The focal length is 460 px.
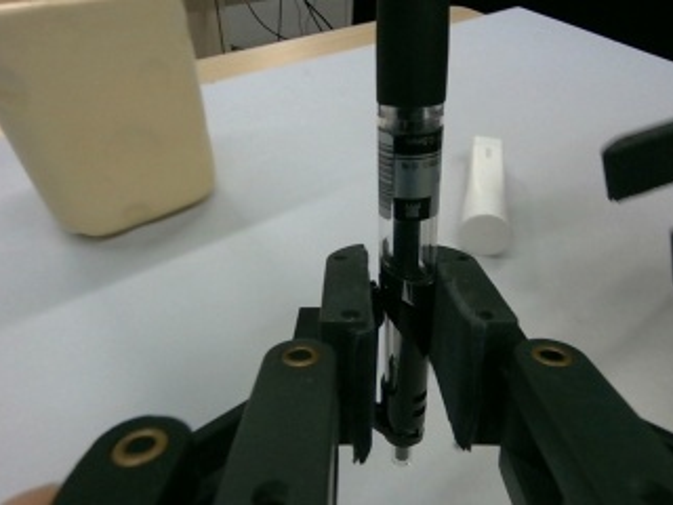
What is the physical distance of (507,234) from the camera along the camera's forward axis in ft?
0.742

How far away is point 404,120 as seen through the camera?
0.079 m

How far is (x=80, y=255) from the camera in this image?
0.234 meters

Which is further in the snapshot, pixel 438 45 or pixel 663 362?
pixel 663 362

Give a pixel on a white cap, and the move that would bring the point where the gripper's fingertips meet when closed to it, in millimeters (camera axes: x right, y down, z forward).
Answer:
[486, 194], offset (65, -38, 126)

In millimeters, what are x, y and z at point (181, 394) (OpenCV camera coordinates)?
(-60, 55, 181)

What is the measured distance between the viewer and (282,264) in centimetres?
23.3

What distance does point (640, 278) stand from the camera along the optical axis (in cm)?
23.1

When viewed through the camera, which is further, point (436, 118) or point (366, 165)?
point (366, 165)

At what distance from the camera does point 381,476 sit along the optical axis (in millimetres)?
159

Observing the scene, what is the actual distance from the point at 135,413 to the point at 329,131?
22.2cm

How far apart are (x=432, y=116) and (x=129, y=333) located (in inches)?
6.77

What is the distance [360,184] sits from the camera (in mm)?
282

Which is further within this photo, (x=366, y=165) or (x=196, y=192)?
(x=366, y=165)

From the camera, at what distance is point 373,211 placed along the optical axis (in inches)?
10.39

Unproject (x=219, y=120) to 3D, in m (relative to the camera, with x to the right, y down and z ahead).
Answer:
(-0.084, -0.095, 0.333)

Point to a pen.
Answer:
(404, 158)

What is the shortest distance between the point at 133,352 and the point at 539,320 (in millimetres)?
181

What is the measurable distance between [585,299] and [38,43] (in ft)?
0.839
